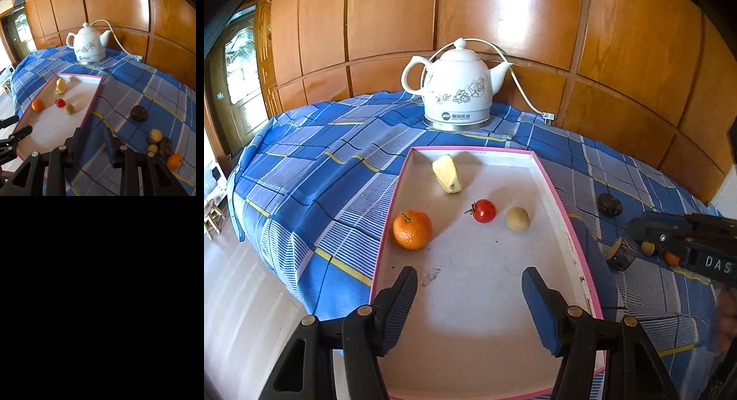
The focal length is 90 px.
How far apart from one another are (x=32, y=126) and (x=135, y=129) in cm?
28.0

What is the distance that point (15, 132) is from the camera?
102mm

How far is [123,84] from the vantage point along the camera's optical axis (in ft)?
0.97

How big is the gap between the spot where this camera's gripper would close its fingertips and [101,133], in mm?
62

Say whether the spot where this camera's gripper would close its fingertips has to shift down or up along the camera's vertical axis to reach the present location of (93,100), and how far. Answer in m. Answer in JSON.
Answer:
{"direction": "up", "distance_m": 0.040}

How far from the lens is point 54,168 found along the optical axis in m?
0.04

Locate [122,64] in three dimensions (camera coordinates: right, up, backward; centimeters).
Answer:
(10.7, 14.9, -37.7)

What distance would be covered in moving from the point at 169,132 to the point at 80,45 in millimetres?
439

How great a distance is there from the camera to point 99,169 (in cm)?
14.0

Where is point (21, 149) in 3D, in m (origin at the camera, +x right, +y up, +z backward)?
(-0.211, -0.138, -0.160)

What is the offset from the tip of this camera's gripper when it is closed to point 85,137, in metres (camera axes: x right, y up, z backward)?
(-0.019, -0.033, -0.049)

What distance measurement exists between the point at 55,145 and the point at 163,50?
21.01 inches

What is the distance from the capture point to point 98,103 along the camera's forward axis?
0.23 m

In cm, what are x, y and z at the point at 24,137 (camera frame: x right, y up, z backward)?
(-13.0, -6.7, -11.4)

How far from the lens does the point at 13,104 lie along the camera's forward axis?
298mm

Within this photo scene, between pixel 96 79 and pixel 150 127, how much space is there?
0.21m

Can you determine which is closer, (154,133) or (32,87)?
(154,133)

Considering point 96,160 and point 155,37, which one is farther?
point 155,37

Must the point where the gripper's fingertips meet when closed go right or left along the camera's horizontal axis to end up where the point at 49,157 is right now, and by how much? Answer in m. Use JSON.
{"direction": "left", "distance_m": 0.035}

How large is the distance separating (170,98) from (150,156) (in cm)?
28.4

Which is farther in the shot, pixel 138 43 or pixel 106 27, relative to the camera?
pixel 106 27

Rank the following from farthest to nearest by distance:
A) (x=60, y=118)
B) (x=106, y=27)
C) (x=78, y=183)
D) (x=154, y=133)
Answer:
(x=106, y=27), (x=60, y=118), (x=154, y=133), (x=78, y=183)

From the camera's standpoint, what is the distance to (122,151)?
0.227ft

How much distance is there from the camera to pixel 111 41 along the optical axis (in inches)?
18.26

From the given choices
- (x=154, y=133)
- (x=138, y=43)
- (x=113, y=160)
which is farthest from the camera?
(x=138, y=43)

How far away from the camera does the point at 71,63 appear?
17.05 inches

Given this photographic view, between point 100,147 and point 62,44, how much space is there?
0.93 metres
